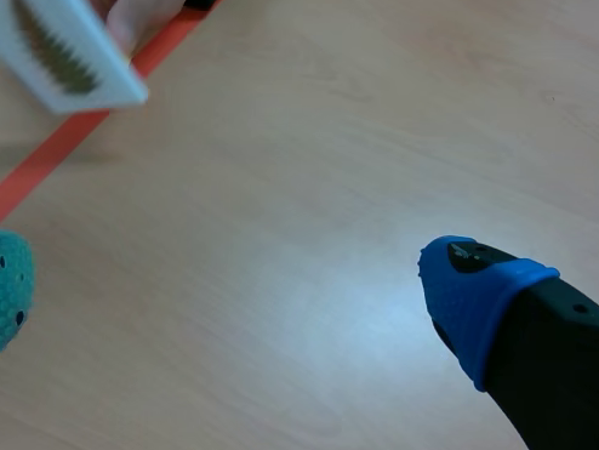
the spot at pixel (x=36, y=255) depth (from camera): 28.5 cm
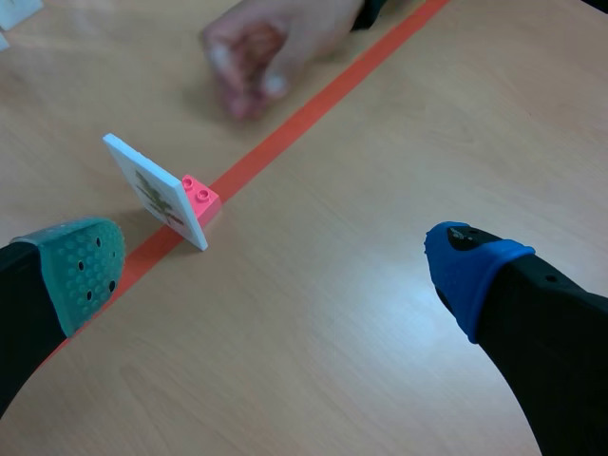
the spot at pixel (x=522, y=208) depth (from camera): 32.3 cm
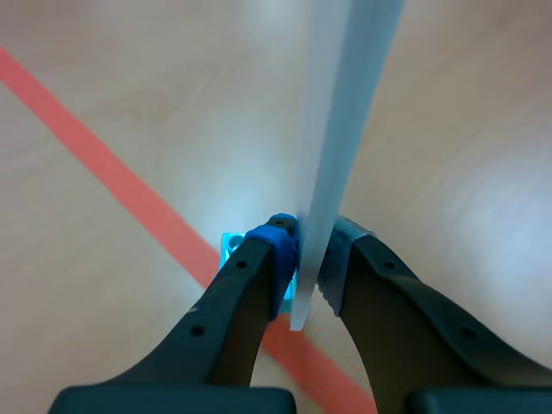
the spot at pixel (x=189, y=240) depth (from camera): 20.6 cm
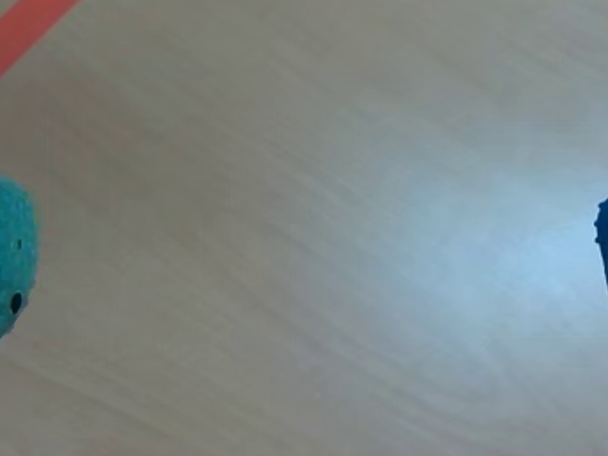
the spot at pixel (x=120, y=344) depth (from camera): 27.3 cm
